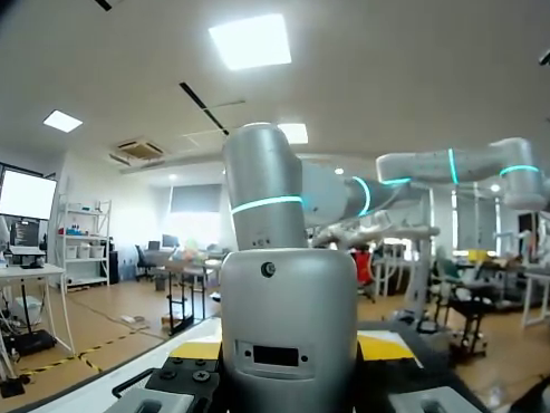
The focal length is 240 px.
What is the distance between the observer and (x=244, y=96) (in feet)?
8.204

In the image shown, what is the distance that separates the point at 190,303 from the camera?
10.039ft

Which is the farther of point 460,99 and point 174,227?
point 174,227

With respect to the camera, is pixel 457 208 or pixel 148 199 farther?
pixel 148 199

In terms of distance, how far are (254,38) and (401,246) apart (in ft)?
15.948

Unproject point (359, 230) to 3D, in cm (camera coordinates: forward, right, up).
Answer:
(159.5, 59.9, -16.3)

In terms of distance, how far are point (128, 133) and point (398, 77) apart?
146.19 inches

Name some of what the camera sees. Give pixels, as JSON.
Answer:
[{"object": "grey inspection probe", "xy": [288, 329]}]

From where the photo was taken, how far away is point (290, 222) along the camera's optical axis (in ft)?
0.964

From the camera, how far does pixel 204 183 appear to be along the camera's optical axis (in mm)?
5668

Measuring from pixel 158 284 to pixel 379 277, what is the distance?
4.534 m

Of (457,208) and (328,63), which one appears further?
(457,208)

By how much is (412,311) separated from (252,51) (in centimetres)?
283.0

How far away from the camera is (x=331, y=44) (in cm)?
162.1

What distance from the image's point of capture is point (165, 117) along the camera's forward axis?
2.828 metres

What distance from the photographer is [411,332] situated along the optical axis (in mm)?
558

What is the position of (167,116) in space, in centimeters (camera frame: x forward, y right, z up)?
(280.7, -144.9, 124.2)

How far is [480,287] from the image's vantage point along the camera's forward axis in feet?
4.514
